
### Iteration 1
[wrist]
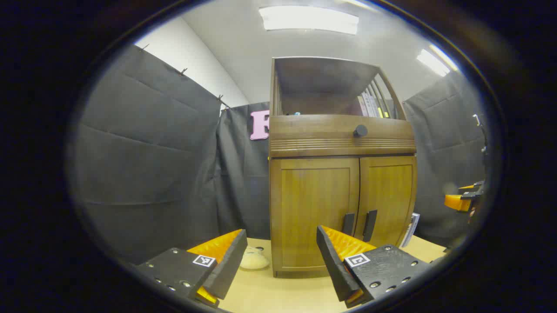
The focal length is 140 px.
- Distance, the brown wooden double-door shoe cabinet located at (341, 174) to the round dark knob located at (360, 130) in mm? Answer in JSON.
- {"value_mm": 144}
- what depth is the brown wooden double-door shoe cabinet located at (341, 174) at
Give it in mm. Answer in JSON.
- {"value_mm": 342}
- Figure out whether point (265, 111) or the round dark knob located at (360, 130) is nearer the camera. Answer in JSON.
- {"value": "round dark knob located at (360, 130)"}

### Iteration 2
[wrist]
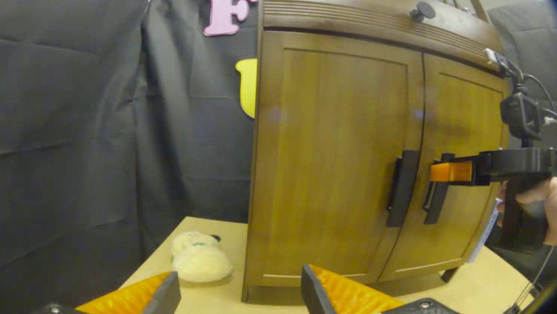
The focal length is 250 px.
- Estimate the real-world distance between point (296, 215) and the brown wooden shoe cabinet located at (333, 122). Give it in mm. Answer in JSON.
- {"value_mm": 155}
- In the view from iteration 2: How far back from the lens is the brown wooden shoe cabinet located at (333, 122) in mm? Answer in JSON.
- {"value_mm": 311}

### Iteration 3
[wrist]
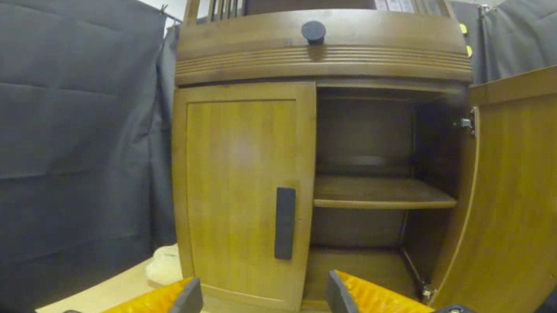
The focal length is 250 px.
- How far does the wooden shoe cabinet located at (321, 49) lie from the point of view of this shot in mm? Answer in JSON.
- {"value_mm": 291}
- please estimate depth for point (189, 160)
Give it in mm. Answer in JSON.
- {"value_mm": 345}
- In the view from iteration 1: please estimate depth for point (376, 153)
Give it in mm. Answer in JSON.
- {"value_mm": 333}
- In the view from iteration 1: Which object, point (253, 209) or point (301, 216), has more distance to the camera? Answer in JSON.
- {"value": "point (253, 209)"}
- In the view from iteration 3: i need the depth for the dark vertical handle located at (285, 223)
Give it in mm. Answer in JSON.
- {"value_mm": 324}
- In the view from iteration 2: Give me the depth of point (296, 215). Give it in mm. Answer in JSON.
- {"value_mm": 340}
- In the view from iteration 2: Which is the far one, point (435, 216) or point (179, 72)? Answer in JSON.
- {"value": "point (179, 72)"}
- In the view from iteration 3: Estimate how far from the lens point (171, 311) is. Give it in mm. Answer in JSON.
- {"value_mm": 94}
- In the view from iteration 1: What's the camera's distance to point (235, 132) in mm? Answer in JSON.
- {"value_mm": 1128}
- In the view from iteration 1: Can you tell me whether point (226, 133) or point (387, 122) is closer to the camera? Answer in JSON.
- {"value": "point (387, 122)"}
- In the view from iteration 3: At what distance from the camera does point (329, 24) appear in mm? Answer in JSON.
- {"value_mm": 286}
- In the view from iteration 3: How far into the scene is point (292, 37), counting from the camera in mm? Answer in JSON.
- {"value_mm": 295}
